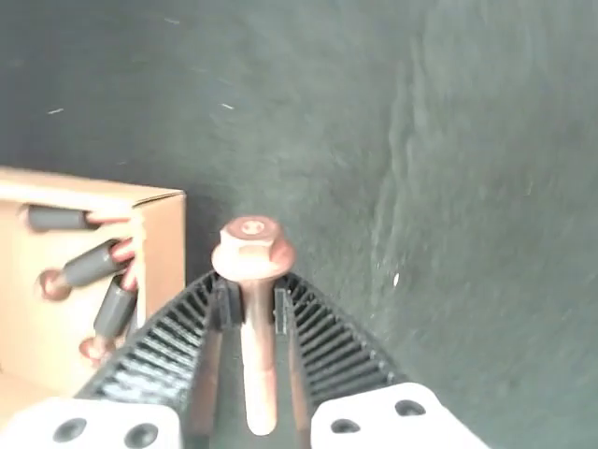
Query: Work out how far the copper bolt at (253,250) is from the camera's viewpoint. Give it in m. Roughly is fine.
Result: 0.12
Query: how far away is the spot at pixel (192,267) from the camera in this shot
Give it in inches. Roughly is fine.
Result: 9
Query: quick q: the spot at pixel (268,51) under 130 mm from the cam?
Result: no
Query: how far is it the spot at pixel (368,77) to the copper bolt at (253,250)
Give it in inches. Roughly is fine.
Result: 4
